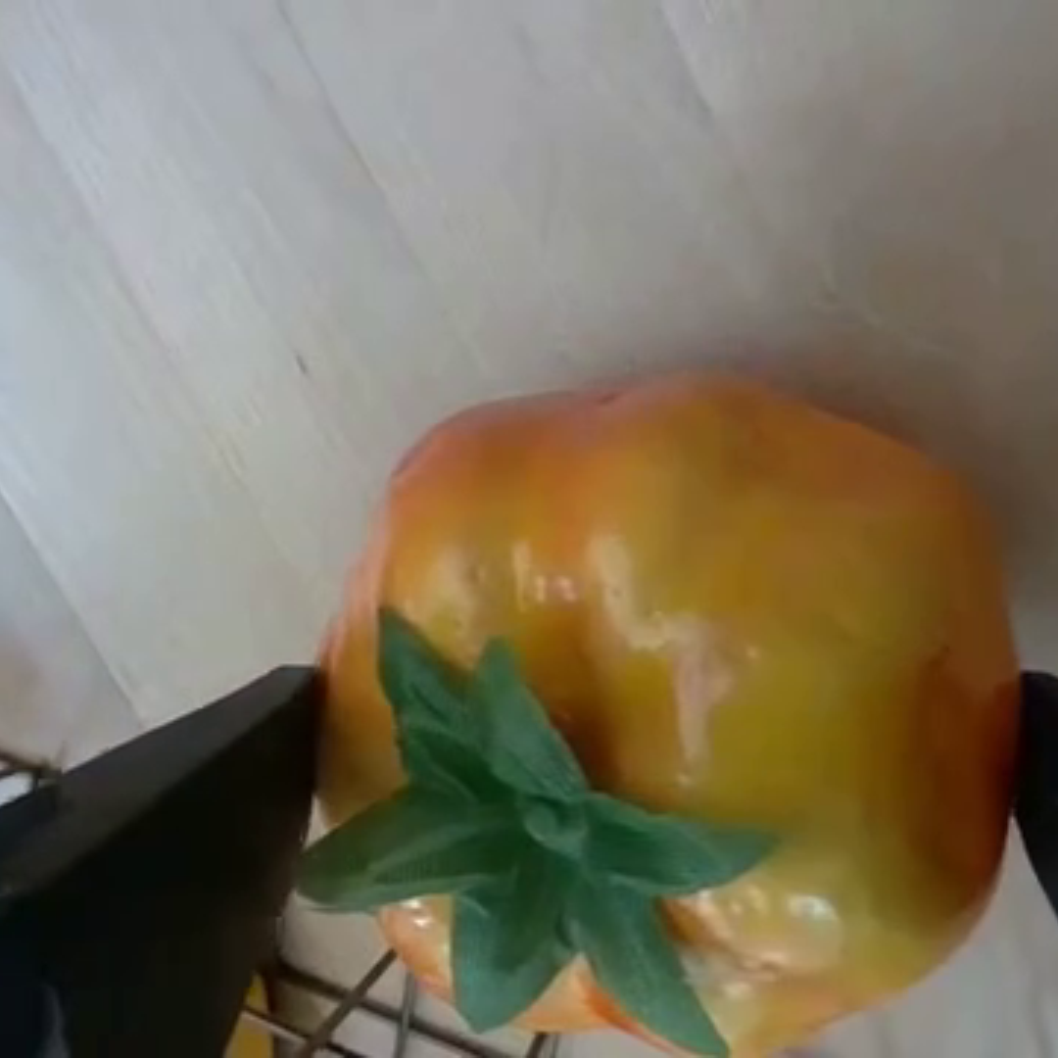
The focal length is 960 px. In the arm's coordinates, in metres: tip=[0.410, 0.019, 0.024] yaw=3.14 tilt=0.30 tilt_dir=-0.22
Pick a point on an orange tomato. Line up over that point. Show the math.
Orange tomato: at (674, 692)
Spot straight below the gripper: (675, 703)
Gap right in the image ≈ 0.005 m
Gap up in the image ≈ 0.012 m
Image right, in the arm's axes = (cos(yaw), sin(yaw)) = (cos(3.14), sin(3.14)) = (-1.000, 0.002)
Image up, in the arm's axes = (-sin(yaw), cos(yaw)) = (-0.002, -1.000)
Move = gap right * image right + gap up * image up = 0.005 * (-1.000, 0.002) + 0.012 * (-0.002, -1.000) = (-0.005, -0.012) m
Target = tip + move = (0.410, 0.019) + (-0.005, -0.012) = (0.405, 0.007) m
Distance to move = sqrt((-0.005)^2 + (-0.012)^2) = 0.013 m
Already lined up (within 0.02 m)? 0.013 < 0.02, so yes
